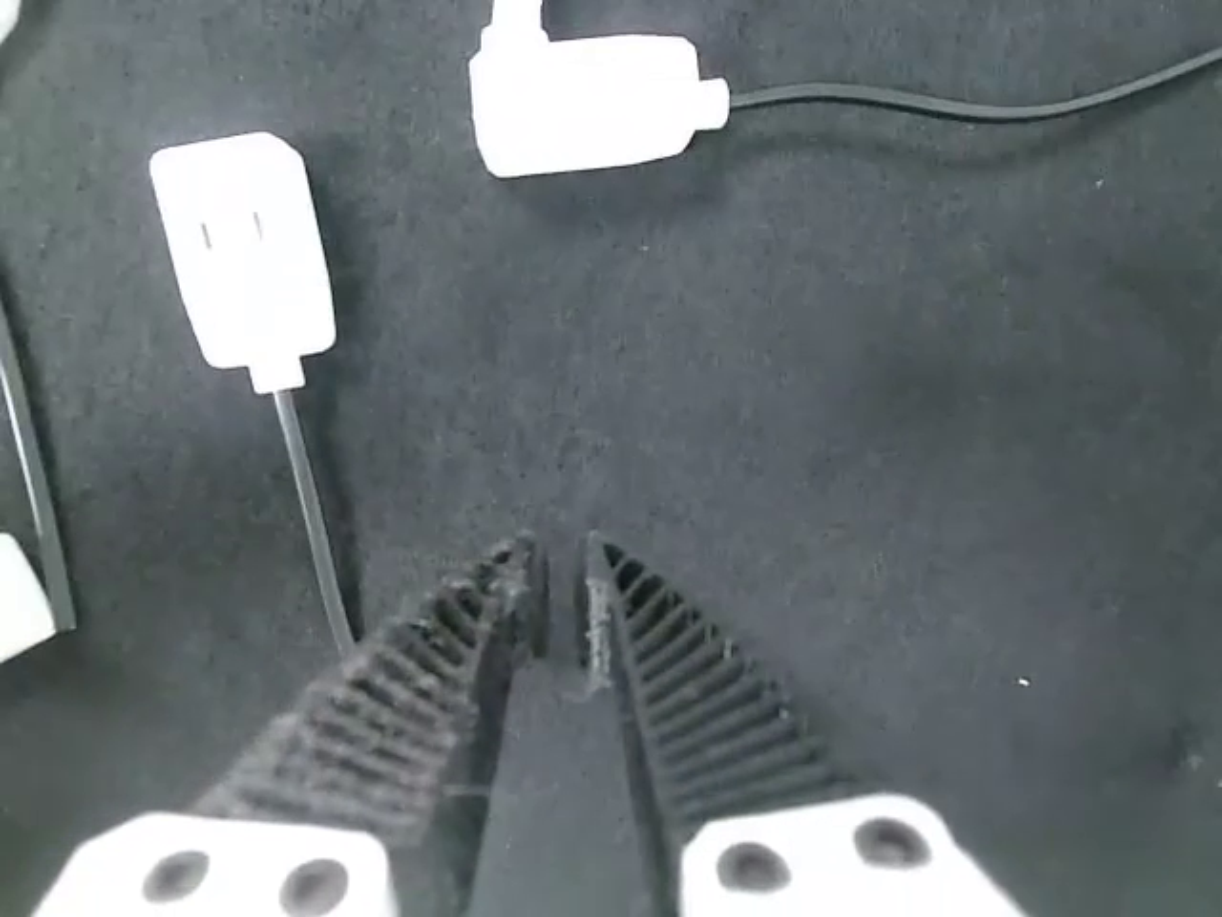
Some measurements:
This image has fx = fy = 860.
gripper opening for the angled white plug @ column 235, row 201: 3 centimeters
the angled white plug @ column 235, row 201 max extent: 6 centimeters
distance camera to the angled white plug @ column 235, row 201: 19 centimeters
